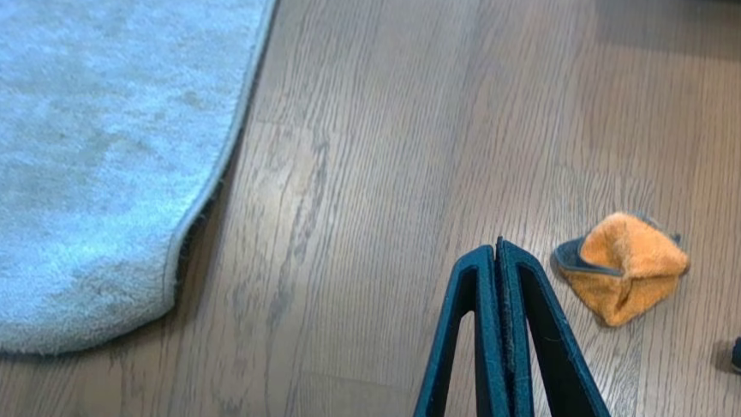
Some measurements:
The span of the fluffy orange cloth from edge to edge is 11.5 cm.
